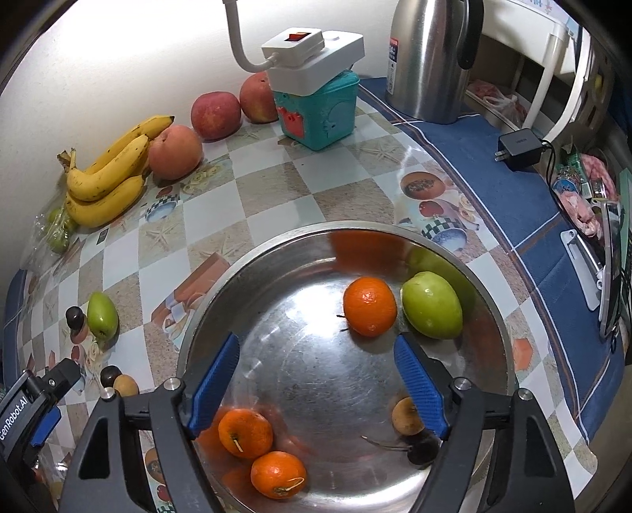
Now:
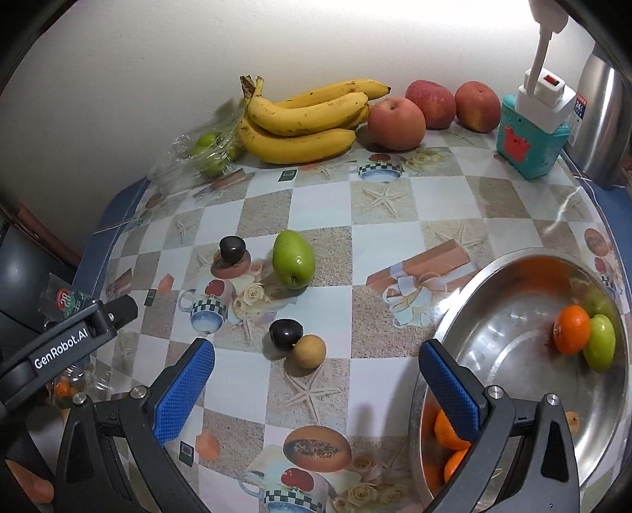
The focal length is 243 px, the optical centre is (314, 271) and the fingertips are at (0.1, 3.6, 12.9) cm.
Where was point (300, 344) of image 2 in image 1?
[114, 384]
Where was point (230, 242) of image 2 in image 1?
[71, 312]
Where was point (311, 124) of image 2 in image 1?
[105, 185]
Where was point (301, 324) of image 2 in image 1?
[119, 367]
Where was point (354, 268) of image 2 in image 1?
[143, 309]
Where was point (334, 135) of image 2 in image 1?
[125, 187]
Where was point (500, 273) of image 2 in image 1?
[245, 274]
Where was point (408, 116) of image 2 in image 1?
[174, 144]
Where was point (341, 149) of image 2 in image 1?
[135, 196]
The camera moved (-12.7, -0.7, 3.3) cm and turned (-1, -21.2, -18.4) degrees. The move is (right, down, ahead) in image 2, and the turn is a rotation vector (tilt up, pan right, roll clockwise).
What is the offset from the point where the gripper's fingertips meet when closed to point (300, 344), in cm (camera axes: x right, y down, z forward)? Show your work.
In image 1: (114, 384)
Lens distortion: too large to triangulate
Estimated depth ≈ 17.0 cm
Right of the camera ≈ -1.0 cm
Down from the camera ≈ 5.3 cm
Offset = (right, down, depth) − fingertips = (-1.0, 5.3, 17.0) − (0.1, 3.6, 12.9) = (-1.1, 1.7, 4.1) cm
Between the fingers? no
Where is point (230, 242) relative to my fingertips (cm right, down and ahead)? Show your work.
In image 1: (71, 312)
Lens distortion: too large to triangulate
Estimated depth ≈ 23.8 cm
Right of the camera ≈ -8.6 cm
Down from the camera ≈ -3.0 cm
Offset = (right, down, depth) − fingertips = (-8.6, -3.0, 23.8) − (0.1, 3.6, 12.9) = (-8.7, -6.6, 10.9) cm
Between the fingers? no
